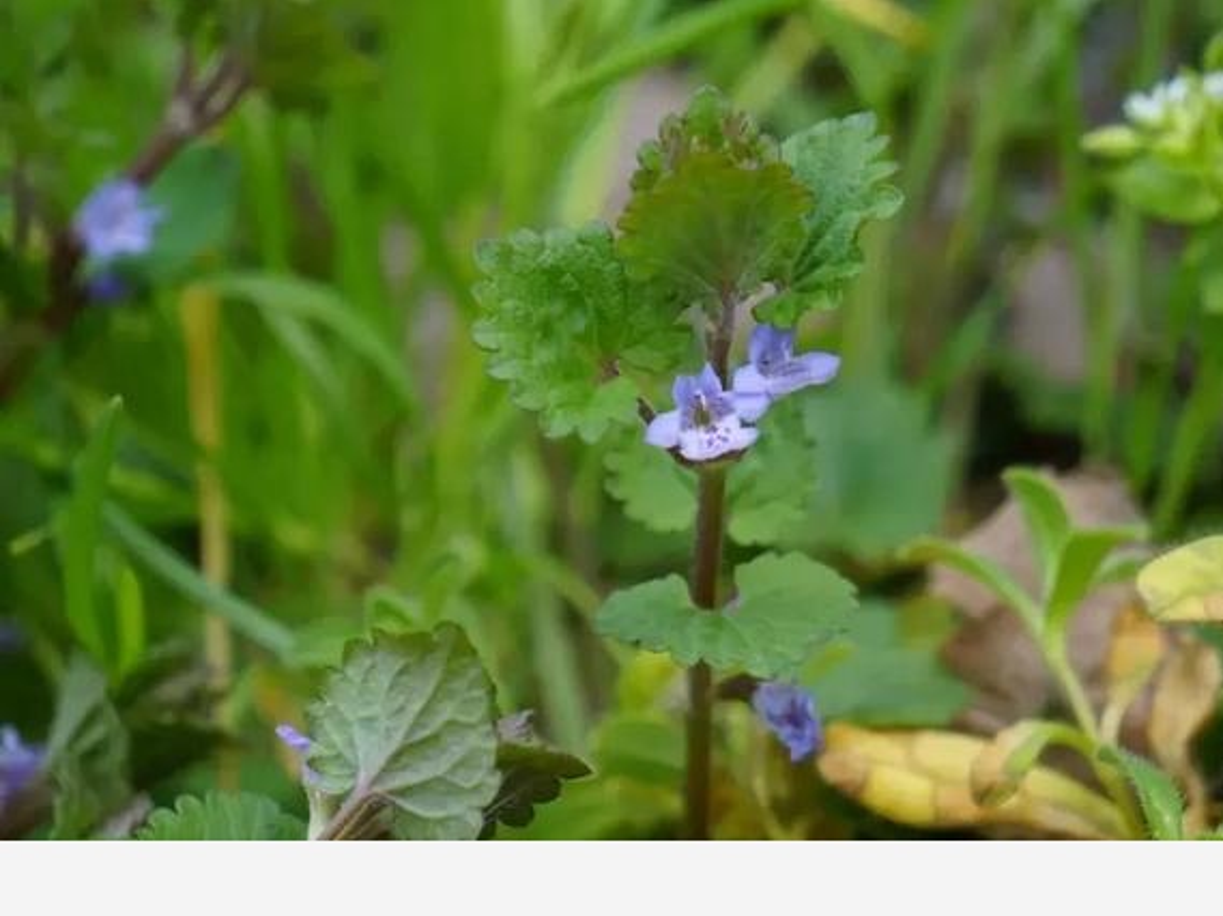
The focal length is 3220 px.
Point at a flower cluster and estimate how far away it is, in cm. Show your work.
Location: (736, 405)
Edge pixels: (656, 446), (828, 353)
Size in the image = sqrt((828 - 656)**2 + (446 - 353)**2) = 196 px
True size ~ 2.2 cm
Distance from the camera = focal length * true size / size in the image = 3220 * 2.2 / 196 = 36.1 cm
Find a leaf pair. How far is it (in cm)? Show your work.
Location: (740, 626)
Edge pixels: (598, 628), (854, 607)
Size in the image = sqrt((854 - 598)**2 + (628 - 607)**2) = 257 px
True size ~ 2.9 cm
Distance from the camera = focal length * true size / size in the image = 3220 * 2.9 / 257 = 36.3 cm
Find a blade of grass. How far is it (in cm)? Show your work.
Location: (196, 585)
Edge pixels: (102, 514), (289, 652)
Size in the image = sqrt((289 - 102)**2 + (652 - 514)**2) = 232 px
True size ~ 3.3 cm
Distance from the camera = focal length * true size / size in the image = 3220 * 3.3 / 232 = 45.8 cm
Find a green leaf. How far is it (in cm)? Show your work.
Location: (87, 532)
Edge pixels: (80, 643), (110, 401)
Size in the image = sqrt((110 - 80)**2 + (643 - 401)**2) = 244 px
True size ~ 3.1 cm
Distance from the camera = focal length * true size / size in the image = 3220 * 3.1 / 244 = 40.9 cm
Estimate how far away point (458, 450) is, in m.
0.512
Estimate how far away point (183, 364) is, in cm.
52.2
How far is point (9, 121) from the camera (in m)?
0.439
